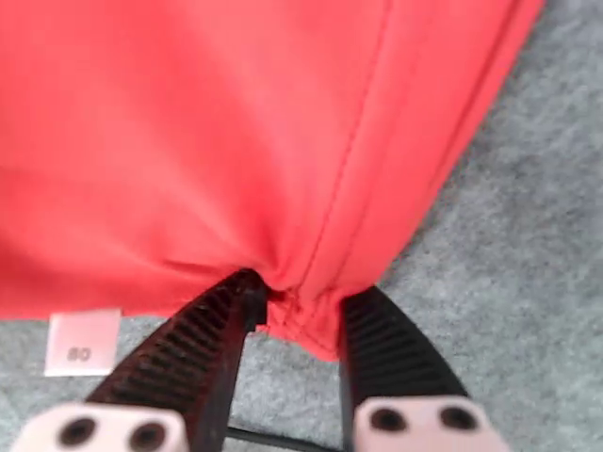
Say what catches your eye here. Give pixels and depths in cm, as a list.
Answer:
- red shirt [236, 141]: 10.2 cm

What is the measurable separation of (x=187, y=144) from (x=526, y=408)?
138 millimetres

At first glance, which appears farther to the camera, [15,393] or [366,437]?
[15,393]

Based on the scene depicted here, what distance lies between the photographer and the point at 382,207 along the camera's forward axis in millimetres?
106

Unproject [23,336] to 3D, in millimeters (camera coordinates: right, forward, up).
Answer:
(-92, 144, -39)

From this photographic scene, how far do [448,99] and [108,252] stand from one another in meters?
0.095

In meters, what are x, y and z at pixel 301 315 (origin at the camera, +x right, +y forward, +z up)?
(0.001, 0.121, -0.027)

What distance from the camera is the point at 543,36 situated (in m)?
0.089

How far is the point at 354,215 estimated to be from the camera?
10.6cm

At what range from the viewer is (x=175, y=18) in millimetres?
90

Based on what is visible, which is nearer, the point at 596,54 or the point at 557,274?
the point at 596,54

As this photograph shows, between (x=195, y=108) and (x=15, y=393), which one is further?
(x=15, y=393)

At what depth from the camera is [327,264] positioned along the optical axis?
0.113 m

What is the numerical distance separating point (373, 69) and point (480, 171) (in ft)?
0.125

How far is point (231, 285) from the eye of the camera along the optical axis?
115 mm

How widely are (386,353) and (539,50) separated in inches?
2.84

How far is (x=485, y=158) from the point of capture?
0.339ft

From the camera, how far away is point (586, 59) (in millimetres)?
91
